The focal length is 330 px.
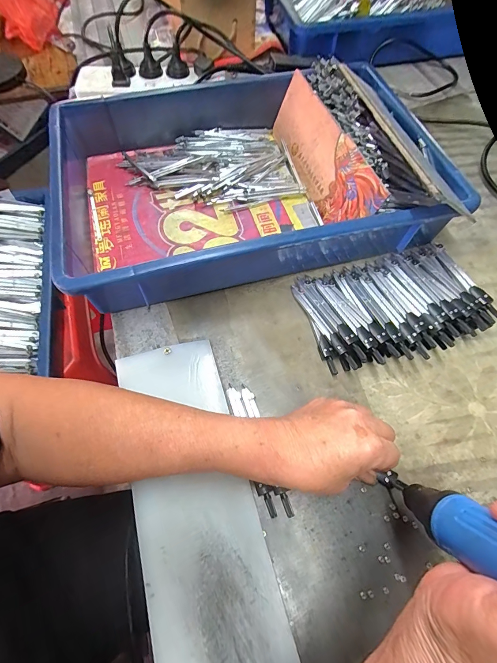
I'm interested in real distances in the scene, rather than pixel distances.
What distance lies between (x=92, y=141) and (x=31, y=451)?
1.313 feet

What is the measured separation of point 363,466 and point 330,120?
0.367m

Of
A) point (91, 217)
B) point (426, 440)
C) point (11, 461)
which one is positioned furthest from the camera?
point (91, 217)

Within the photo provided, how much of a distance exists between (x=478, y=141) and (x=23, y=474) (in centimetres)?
67.3

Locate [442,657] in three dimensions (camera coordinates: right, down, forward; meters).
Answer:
(0.083, 0.141, 0.141)

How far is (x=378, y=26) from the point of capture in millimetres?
510

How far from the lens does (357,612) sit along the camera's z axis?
0.242 meters

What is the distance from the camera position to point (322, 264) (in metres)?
0.389

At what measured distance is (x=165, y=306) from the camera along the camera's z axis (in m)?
0.359

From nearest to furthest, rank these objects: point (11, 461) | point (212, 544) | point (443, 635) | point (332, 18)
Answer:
point (443, 635) < point (11, 461) < point (212, 544) < point (332, 18)

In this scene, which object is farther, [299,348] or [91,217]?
[91,217]

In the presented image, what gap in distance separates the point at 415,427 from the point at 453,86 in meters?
0.570

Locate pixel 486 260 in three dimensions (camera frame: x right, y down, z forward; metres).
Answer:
(0.286, -0.086, 0.395)

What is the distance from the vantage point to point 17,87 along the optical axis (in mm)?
649

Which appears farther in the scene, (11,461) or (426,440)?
(426,440)

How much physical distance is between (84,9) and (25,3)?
0.110 metres

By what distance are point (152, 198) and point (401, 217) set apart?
0.969 feet

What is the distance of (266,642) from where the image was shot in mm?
226

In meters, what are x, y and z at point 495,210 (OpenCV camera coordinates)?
(0.321, -0.157, 0.426)

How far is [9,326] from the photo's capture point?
17.49 inches

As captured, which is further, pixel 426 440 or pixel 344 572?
pixel 426 440

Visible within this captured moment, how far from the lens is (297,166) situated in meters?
0.441

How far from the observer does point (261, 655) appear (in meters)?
0.224
